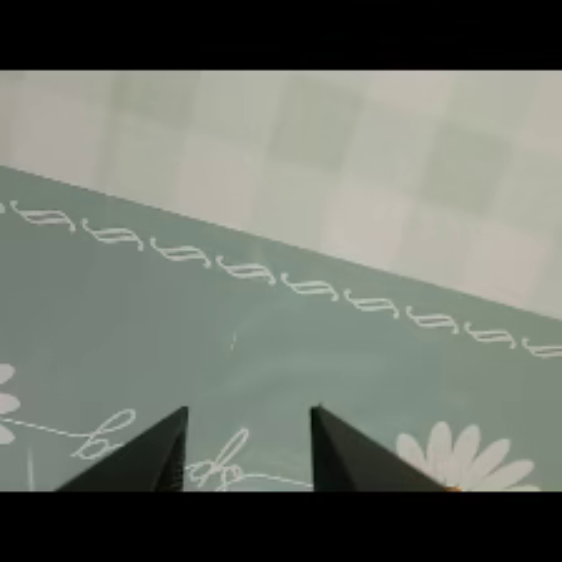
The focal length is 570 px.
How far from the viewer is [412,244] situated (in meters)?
0.31

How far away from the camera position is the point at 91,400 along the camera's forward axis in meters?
0.33

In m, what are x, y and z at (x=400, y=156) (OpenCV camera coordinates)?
(0.081, -0.081, 0.299)

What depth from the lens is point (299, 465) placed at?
0.35m

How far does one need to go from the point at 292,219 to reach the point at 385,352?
0.09 m

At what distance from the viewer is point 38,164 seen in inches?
11.54

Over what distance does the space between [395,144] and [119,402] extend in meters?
0.21

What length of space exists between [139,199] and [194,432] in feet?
0.45

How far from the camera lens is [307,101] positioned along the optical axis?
0.951 feet

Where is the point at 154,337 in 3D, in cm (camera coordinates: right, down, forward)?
(-5.0, 1.4, 32.3)

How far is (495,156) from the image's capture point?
0.988 ft

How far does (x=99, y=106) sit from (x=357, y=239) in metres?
0.15

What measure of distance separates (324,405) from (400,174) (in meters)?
0.14

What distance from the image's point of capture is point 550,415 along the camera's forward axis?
34.7 centimetres

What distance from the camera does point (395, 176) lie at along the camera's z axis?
11.89 inches

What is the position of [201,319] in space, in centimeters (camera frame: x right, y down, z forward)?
(-2.4, 0.4, 32.2)

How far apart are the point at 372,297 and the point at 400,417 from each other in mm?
77

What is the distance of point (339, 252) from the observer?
0.31 meters
